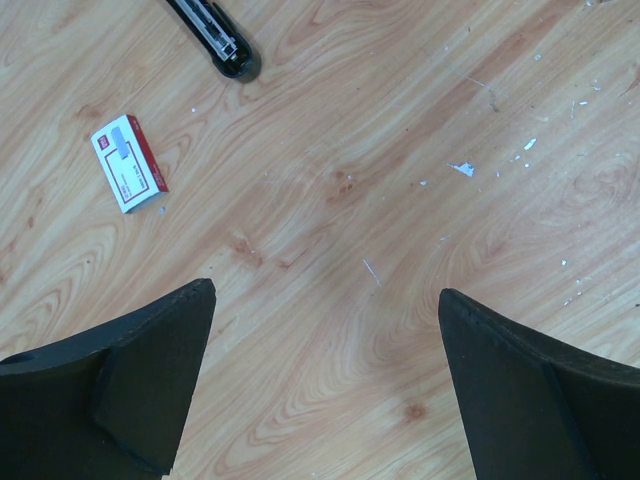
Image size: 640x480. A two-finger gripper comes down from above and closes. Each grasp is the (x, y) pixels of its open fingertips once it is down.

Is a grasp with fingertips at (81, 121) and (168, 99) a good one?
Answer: No

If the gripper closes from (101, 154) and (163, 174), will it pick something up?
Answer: No

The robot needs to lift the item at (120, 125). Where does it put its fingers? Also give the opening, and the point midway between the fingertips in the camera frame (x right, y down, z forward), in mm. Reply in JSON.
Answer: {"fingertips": [[104, 182], [160, 146]], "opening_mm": 61, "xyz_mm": [-158, -64, 316]}

